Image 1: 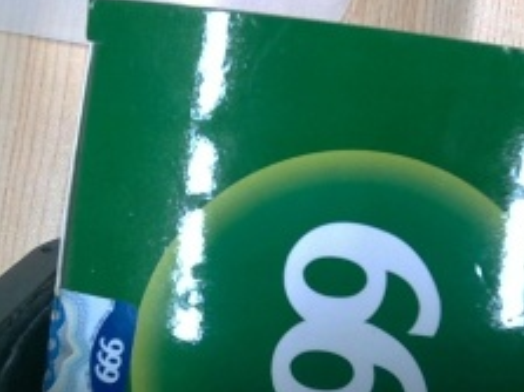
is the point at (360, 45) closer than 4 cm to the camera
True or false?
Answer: False
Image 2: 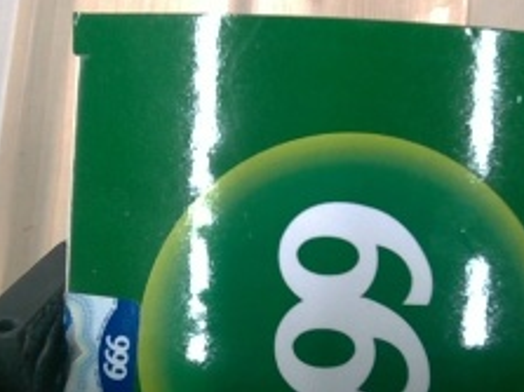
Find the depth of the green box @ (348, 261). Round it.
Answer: ~7 cm
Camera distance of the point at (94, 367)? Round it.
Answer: ~7 cm
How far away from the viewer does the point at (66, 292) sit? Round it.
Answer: ~7 cm
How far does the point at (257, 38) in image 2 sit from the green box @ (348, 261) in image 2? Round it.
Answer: ~3 cm
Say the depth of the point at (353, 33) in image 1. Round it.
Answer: ~6 cm
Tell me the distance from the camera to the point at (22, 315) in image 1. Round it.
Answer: ~7 cm
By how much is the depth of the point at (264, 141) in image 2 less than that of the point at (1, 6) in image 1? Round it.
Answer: 7 cm
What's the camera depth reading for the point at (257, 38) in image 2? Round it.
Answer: ~7 cm
